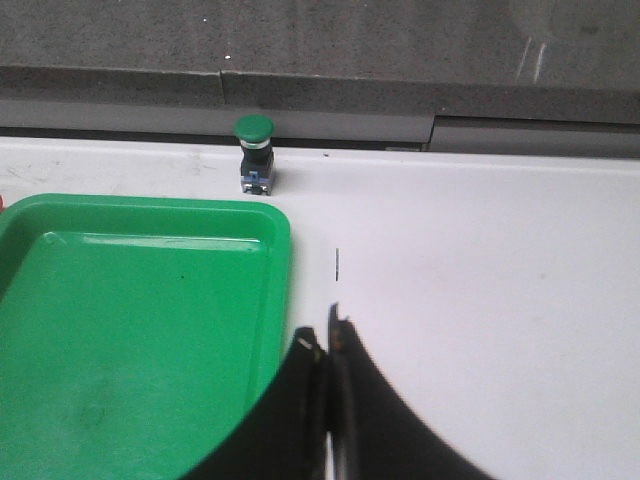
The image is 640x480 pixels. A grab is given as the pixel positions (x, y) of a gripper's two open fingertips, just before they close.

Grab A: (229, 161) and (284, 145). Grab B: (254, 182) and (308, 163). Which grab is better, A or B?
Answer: A

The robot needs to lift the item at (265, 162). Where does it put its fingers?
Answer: [[227, 147], [284, 154]]

